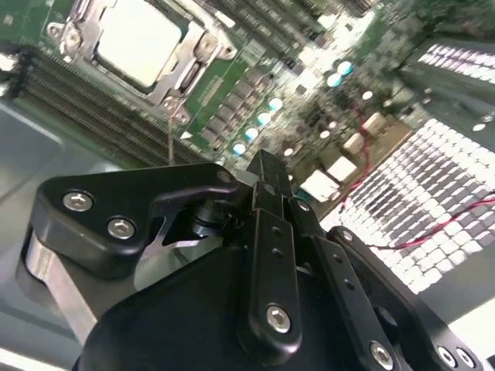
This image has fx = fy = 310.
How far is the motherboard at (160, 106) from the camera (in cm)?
20.8
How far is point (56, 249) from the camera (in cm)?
6.8
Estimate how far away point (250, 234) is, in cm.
9.1
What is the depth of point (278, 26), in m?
0.188
